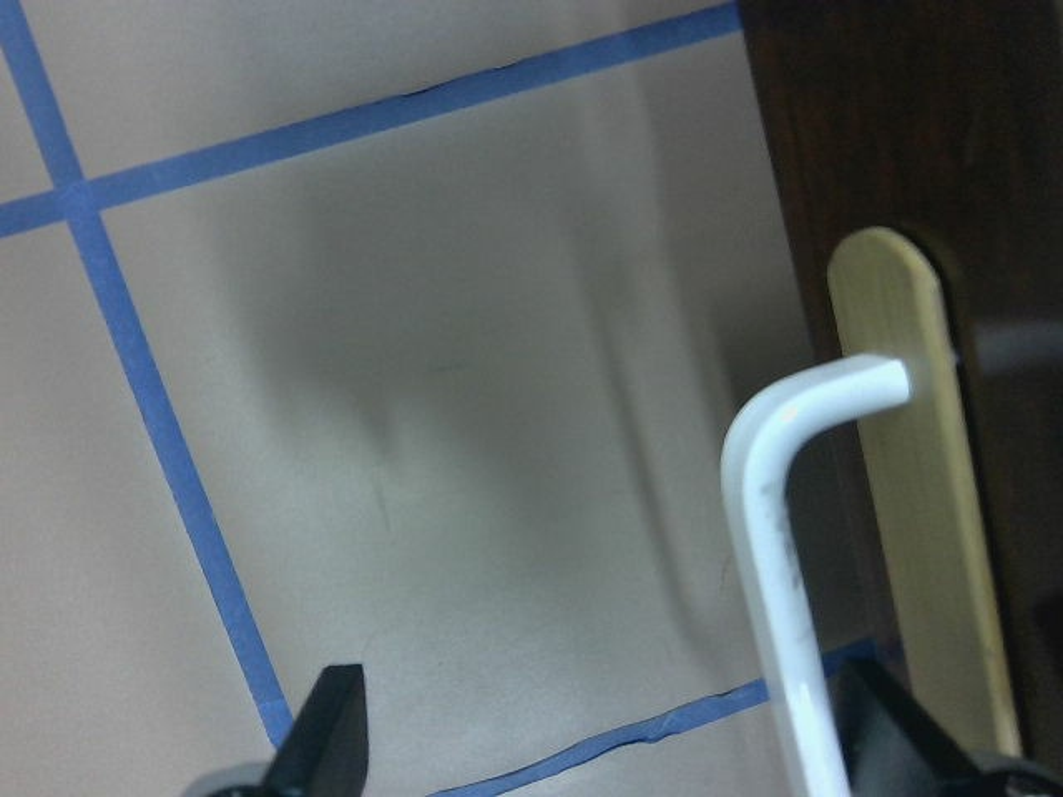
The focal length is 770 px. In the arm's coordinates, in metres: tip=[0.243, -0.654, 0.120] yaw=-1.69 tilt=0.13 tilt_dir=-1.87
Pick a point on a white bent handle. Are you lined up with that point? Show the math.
White bent handle: pixel (779, 547)
Where the gripper would land: (527, 512)
Gap right in the picture ≈ 0.038 m
Gap up in the picture ≈ 0.028 m (measured in the arm's xy plane; from this camera angle, the point appears below the landing spot)
Picture right, in the arm's axes = (cos(yaw), sin(yaw)) = (cos(-1.69), sin(-1.69)) = (-0.119, -0.993)
Picture up, in the arm's axes = (-sin(yaw), cos(yaw)) = (0.993, -0.119)
Move = gap right * picture right + gap up * picture up = 0.038 * (-0.119, -0.993) + 0.028 * (0.993, -0.119) = (0.023, -0.041) m
New position = tip + move = (0.243, -0.654) + (0.023, -0.041) = (0.266, -0.695) m
Length of the move = sqrt(0.023^2 + (-0.041)^2) = 0.047 m
Lined up (within 0.02 m)? 0.047 >= 0.02, so no
